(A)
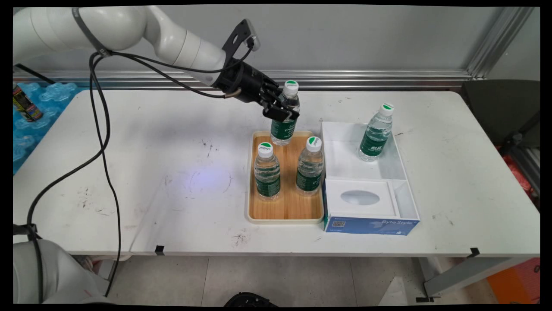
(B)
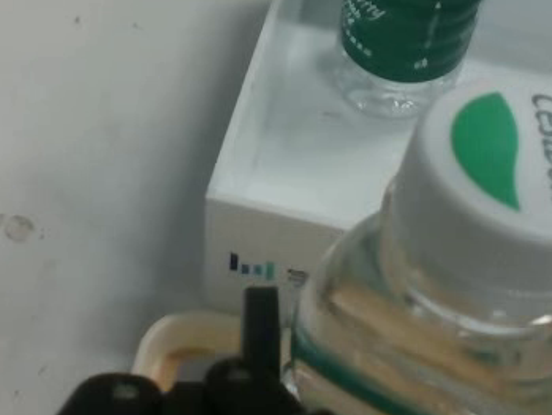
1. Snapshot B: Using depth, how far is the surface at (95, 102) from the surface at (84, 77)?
17 millimeters
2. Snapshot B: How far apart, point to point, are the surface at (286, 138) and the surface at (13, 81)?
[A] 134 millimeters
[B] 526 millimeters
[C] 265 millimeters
A
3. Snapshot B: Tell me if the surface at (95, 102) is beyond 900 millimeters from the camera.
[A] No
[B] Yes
A
